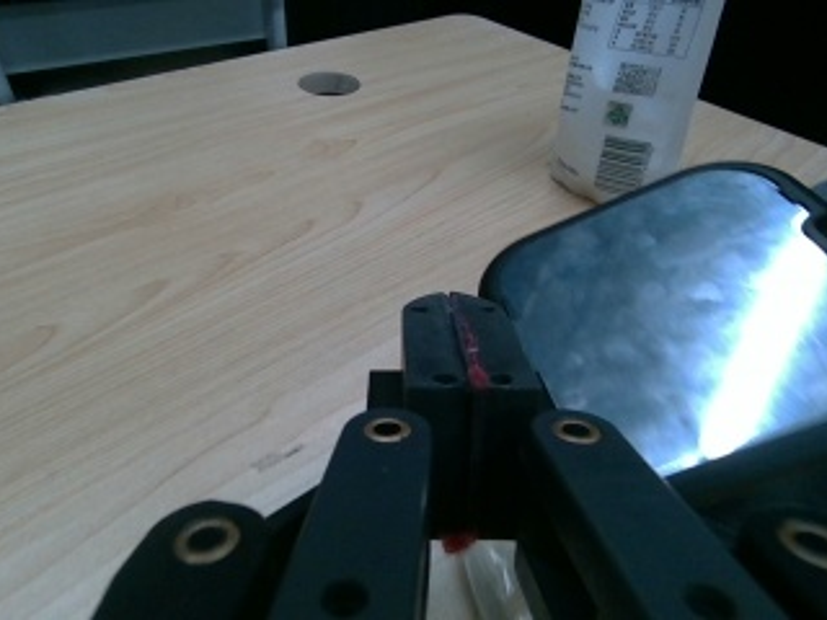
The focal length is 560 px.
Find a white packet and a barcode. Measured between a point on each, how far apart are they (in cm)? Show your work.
White packet: at (642, 45), depth ≈ 28.1 cm
Barcode: at (626, 153), depth ≈ 30.7 cm
Gap across the image ≈ 4.8 cm
Depth gap = 30.7 - 28.1 = 2.6 cm
Straight-line distance = sqrt(gap across the image^2 + depth gap^2) = sqrt(4.8^2 + 2.6^2) = 5.5 cm
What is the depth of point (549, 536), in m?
0.070
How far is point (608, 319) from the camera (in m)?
0.101
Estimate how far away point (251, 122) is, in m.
0.388
